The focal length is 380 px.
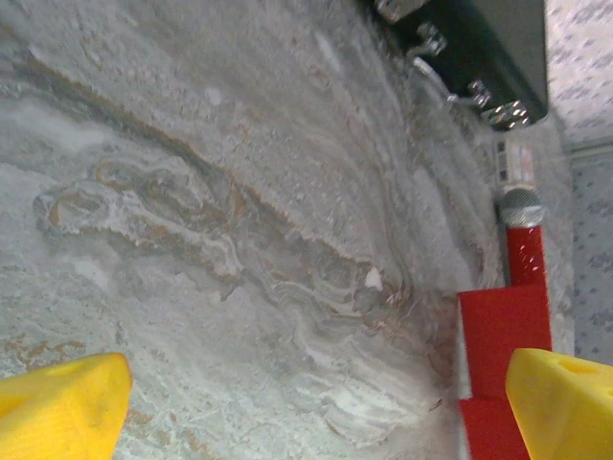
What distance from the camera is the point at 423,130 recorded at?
0.373 meters

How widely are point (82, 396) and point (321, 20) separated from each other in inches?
11.43

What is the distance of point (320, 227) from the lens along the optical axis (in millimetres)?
267

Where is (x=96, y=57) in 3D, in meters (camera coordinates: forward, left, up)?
(0.176, 0.102, 0.082)

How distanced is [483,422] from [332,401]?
174 millimetres

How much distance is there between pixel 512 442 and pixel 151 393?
31.7 centimetres

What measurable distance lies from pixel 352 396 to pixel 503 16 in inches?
14.26

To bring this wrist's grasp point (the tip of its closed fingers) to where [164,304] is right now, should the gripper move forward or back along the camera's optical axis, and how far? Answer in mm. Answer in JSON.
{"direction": "forward", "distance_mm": 96}

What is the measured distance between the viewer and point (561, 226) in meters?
0.677

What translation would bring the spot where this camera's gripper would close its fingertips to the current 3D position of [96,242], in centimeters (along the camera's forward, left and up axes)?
(7.8, 10.0, 2.9)

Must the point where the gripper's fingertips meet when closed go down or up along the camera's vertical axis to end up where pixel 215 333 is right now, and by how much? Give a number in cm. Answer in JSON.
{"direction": "down", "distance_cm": 2.1}

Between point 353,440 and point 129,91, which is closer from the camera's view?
point 129,91

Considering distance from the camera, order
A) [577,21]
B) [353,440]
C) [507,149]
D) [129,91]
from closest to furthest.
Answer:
[129,91] → [353,440] → [507,149] → [577,21]

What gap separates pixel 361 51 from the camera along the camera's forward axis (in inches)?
12.43

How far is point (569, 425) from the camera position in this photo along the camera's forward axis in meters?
0.072

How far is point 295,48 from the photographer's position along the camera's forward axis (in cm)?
26.4

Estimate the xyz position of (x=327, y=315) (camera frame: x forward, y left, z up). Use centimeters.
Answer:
(26.4, -1.1, -6.0)

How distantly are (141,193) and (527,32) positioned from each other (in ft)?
1.389

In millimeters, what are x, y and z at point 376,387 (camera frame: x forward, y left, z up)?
(294, -52, -123)

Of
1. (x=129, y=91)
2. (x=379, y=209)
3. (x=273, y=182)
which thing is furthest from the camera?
(x=379, y=209)

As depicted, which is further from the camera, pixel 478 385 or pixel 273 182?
pixel 478 385

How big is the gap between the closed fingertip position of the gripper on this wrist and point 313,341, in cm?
16.6

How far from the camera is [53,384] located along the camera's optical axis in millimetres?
73

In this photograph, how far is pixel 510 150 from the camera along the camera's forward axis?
0.485 m

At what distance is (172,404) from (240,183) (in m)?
0.125

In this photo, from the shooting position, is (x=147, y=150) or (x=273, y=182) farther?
(x=273, y=182)

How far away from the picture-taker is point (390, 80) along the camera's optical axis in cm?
34.0
